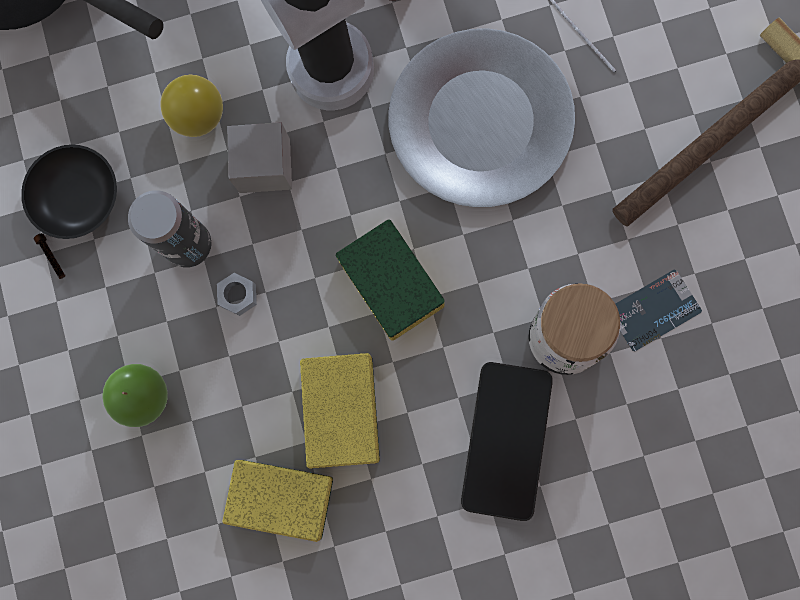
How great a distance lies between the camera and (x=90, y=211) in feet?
3.677

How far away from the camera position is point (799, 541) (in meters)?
1.034

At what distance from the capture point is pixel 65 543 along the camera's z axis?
3.509ft

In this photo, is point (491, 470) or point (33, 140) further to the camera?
point (33, 140)

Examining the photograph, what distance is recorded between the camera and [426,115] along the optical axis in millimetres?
1118

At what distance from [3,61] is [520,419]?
27.93 inches

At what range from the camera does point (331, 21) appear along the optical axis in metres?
0.941

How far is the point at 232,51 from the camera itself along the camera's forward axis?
45.12 inches

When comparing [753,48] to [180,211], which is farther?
[753,48]

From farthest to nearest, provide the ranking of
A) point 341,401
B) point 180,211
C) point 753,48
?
point 753,48
point 341,401
point 180,211

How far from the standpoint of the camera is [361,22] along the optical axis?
114.4 cm

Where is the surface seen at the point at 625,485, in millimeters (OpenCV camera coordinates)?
(234, 192, 1051)

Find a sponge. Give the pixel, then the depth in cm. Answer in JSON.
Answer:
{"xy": [278, 500], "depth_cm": 104.0}

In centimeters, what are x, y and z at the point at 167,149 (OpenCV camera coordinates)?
(-26.0, -16.8, 113.2)

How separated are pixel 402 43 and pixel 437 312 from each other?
308 millimetres

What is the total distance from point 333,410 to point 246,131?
0.307 metres

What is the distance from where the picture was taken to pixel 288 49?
1.109 metres

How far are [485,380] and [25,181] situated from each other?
545mm

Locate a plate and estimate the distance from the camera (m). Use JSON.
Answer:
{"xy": [481, 117], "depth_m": 1.116}
